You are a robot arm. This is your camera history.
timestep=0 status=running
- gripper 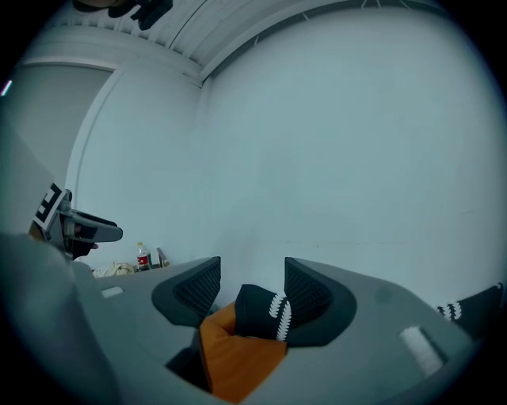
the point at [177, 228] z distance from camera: 904 mm
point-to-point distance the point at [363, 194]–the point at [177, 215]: 1192 mm
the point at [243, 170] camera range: 672 mm
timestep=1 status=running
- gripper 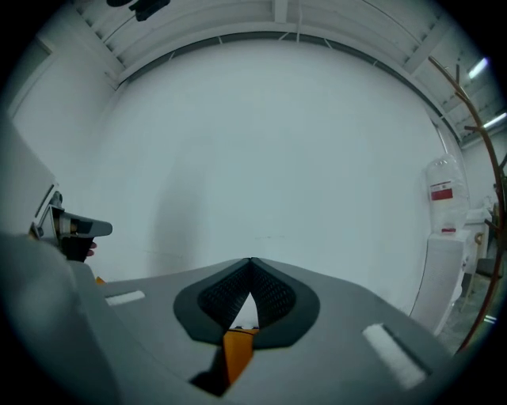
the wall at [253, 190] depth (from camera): 405 mm
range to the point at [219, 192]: 413 mm
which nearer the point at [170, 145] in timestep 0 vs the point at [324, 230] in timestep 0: the point at [324, 230] in timestep 0
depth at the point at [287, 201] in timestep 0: 504 mm
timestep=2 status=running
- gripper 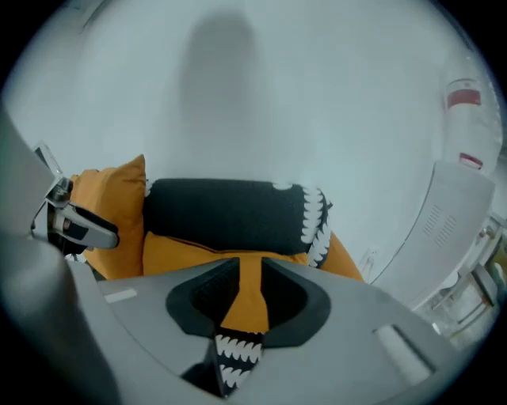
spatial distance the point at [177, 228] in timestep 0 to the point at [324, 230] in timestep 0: 1048 mm
